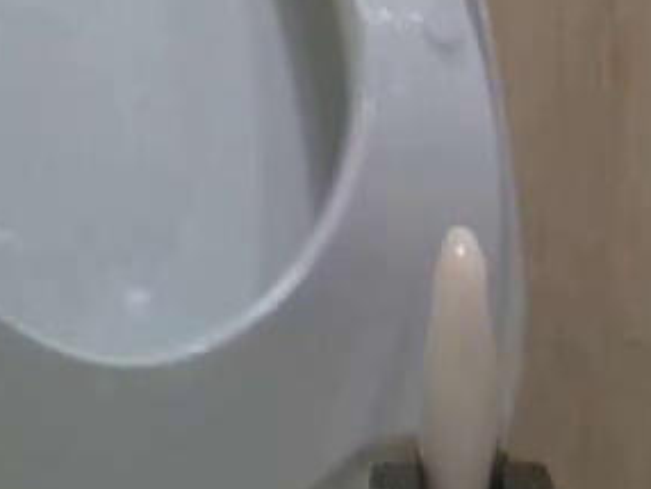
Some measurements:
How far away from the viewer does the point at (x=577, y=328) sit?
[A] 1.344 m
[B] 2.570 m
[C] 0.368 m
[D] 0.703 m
[D] 0.703 m

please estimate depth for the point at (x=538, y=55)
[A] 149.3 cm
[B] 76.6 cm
[B] 76.6 cm

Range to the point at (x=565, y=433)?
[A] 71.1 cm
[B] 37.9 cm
[A] 71.1 cm

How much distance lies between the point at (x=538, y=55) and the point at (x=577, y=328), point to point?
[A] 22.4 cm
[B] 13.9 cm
[A] 22.4 cm

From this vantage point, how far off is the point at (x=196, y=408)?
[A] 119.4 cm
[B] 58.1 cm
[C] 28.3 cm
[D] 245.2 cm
[C] 28.3 cm

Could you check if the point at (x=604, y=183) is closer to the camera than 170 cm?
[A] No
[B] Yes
[B] Yes

